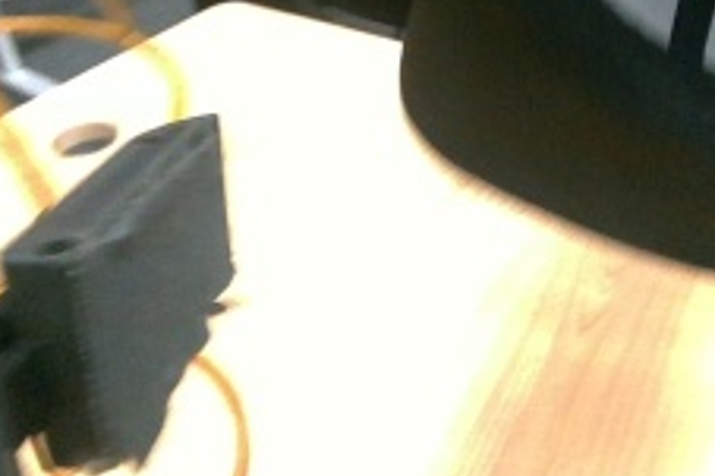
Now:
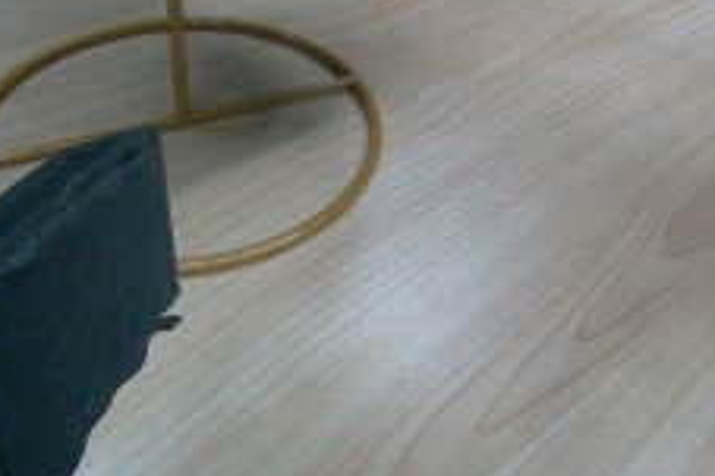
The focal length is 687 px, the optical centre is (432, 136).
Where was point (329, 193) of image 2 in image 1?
out of view
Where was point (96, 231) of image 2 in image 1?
on the gripper
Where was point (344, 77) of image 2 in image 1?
hidden
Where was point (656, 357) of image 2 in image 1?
out of view
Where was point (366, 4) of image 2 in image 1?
hidden
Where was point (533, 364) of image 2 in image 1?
out of view
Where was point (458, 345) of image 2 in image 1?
out of view
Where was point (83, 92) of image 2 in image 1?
out of view
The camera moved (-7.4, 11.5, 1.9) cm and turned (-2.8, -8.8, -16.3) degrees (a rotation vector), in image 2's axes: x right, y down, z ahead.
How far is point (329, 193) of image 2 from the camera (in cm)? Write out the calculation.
Match in image 1: out of view, so can't triangulate
Depth by eye ≈ 26.2 cm
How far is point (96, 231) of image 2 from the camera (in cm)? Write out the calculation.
Match in image 1: it moves with the camera, so can't triangulate
Depth by eye ≈ 7.2 cm
